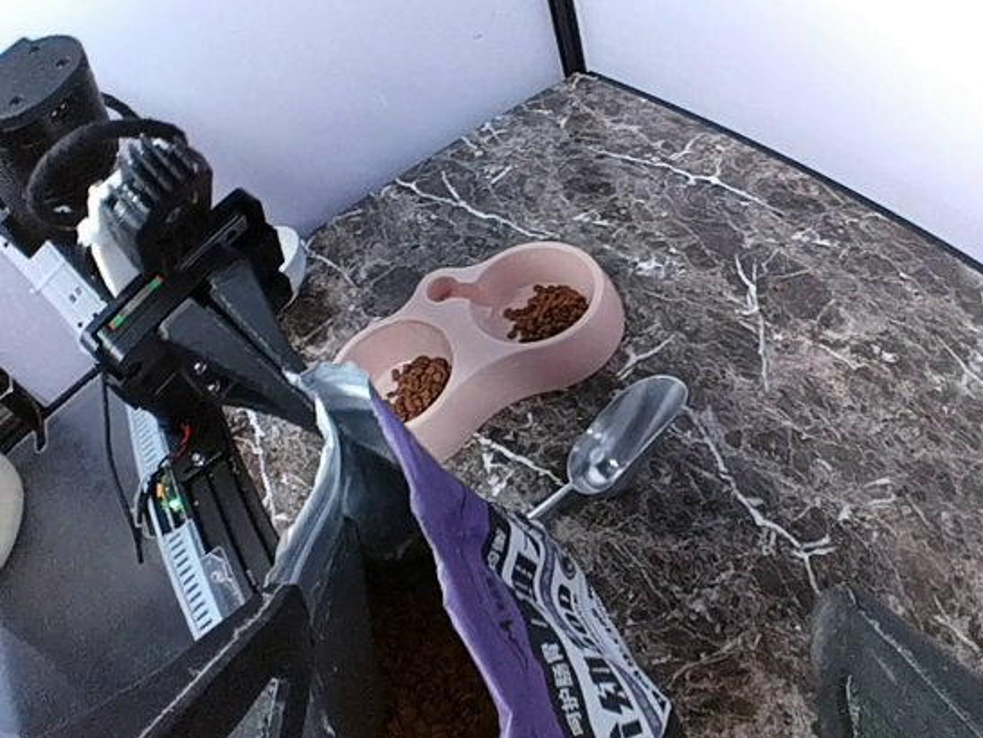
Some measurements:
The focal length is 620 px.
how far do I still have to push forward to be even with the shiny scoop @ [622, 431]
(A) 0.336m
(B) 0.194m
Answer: (A) 0.336m
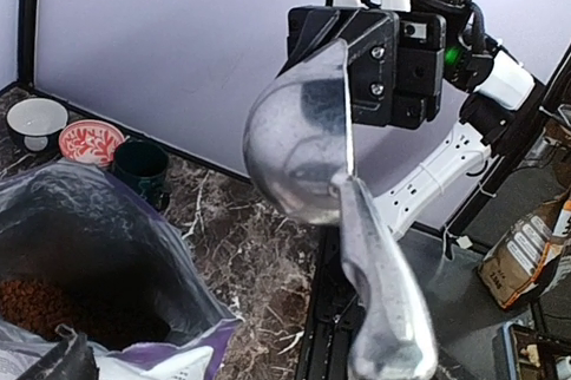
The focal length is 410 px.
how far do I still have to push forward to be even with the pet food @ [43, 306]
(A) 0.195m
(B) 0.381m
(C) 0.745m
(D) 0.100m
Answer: (A) 0.195m
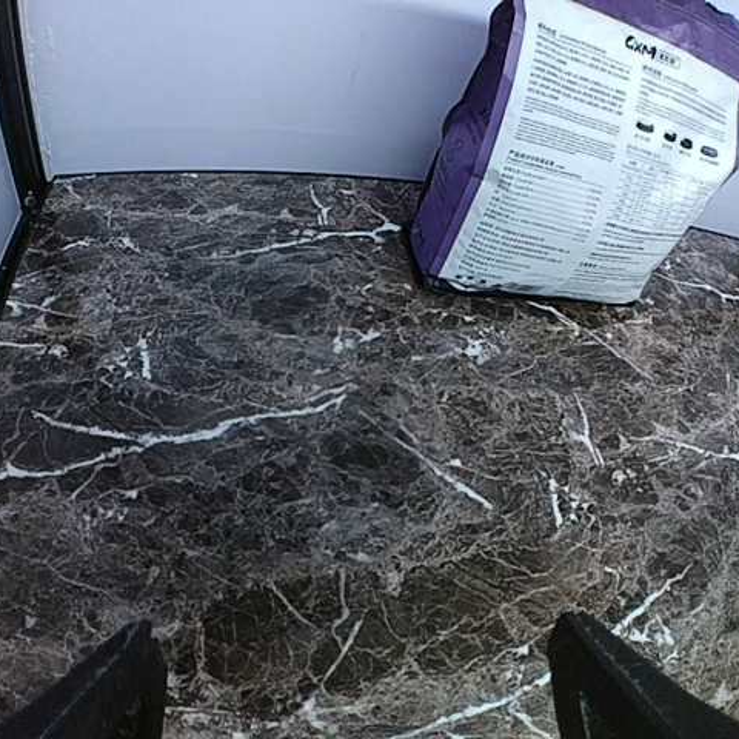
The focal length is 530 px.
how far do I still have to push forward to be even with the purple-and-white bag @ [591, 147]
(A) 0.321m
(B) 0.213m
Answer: (A) 0.321m
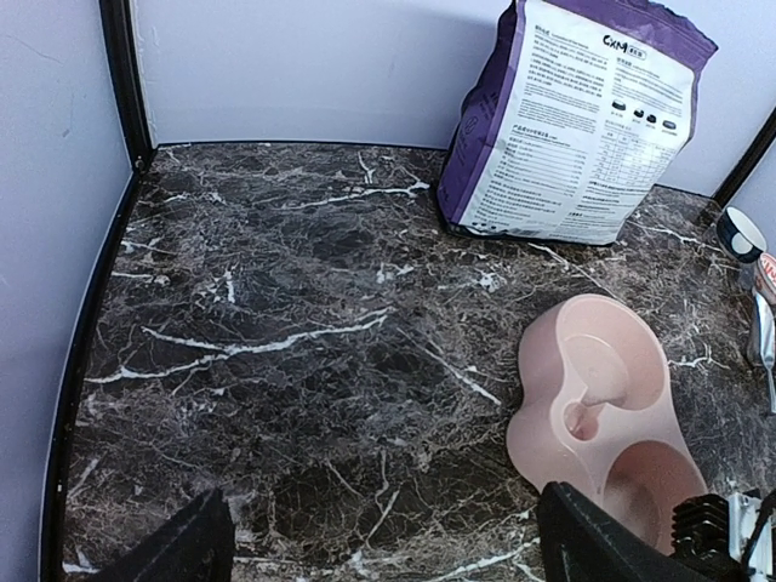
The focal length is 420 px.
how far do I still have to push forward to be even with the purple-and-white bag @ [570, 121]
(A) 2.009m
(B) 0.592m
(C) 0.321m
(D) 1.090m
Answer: (C) 0.321m
